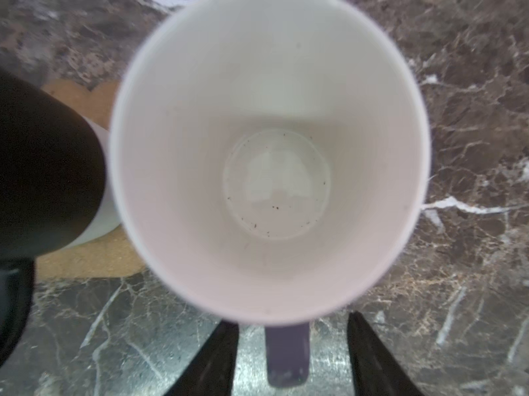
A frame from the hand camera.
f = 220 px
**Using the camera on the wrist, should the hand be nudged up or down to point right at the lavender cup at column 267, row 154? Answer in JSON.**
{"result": "up"}

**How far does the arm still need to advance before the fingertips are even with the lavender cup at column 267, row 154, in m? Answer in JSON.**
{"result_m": 0.08}

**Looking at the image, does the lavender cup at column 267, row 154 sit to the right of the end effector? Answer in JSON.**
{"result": false}

